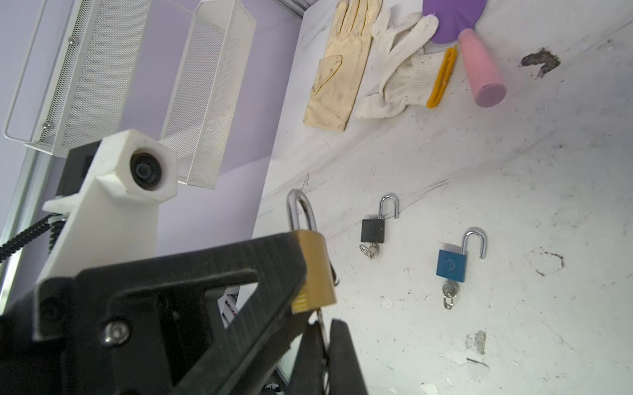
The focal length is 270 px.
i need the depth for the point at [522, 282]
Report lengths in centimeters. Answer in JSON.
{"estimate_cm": 22.5}

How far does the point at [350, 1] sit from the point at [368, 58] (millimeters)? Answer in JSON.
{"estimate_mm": 139}

